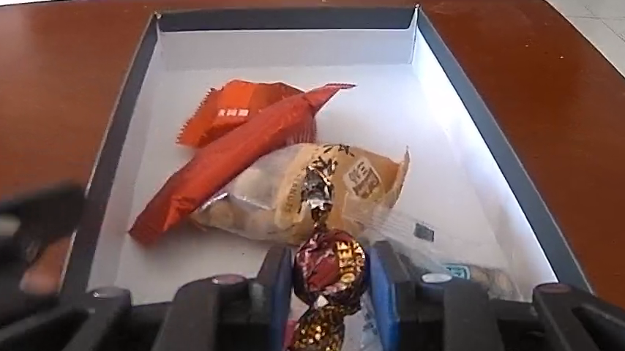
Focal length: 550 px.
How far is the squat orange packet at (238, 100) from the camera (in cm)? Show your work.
Physical size ≈ 5.6 cm
Opposite edges: (178, 133), (272, 82)
Size in pixels = sqrt((272 - 178)^2 + (133 - 82)^2) = 107 px
Depth = focal length * physical size / size in pixels = 550 * 5.6 / 107 = 28.8 cm
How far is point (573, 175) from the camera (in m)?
0.274
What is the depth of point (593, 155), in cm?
28.9
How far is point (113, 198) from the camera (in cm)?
21.8
